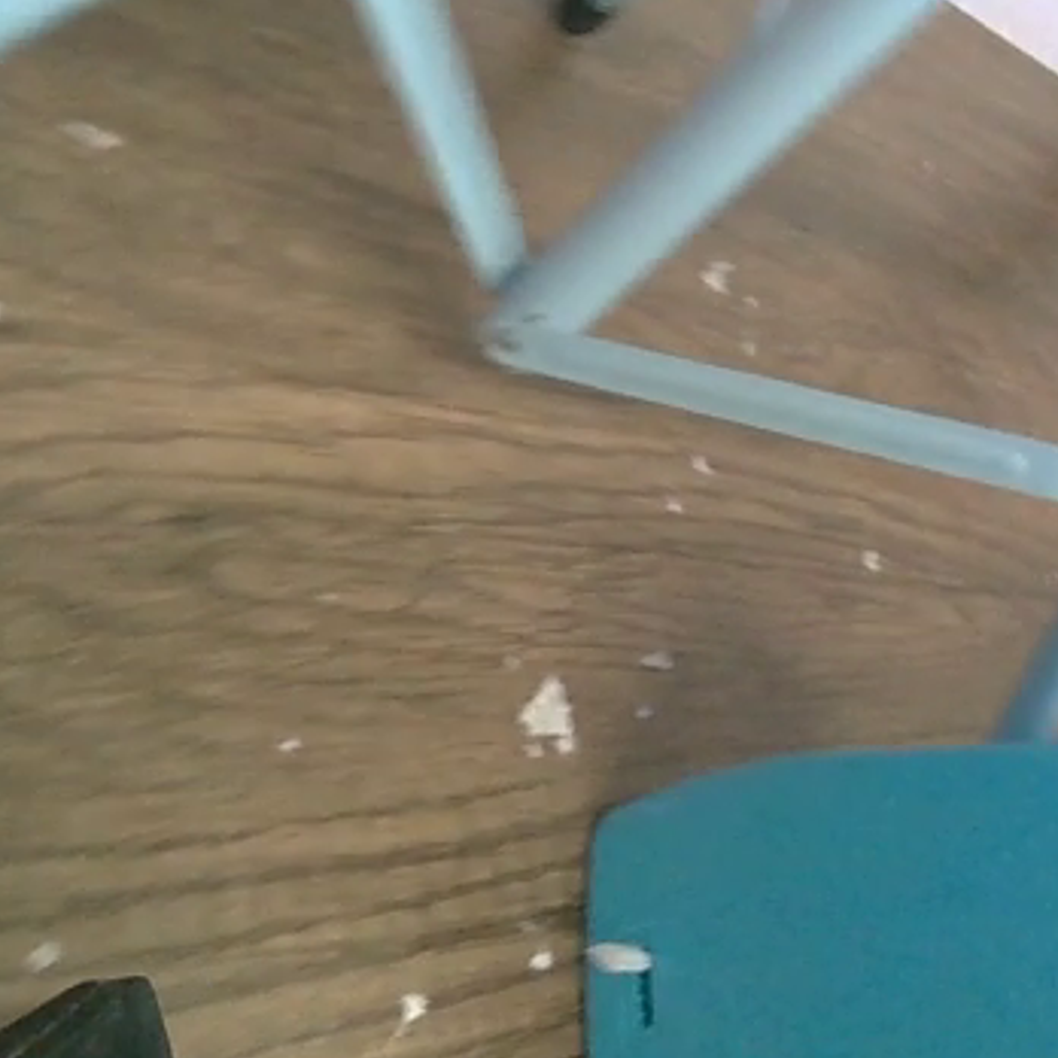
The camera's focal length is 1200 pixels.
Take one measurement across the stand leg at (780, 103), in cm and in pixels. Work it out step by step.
Actual size ≈ 1.7 cm
Edge pixels: (740, 62), (803, 128)
Apparent size = sqrt((803 - 740)^2 + (128 - 62)^2) = 91 px
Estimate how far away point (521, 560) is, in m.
0.301
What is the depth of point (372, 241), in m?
0.312
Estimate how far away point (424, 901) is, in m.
0.244
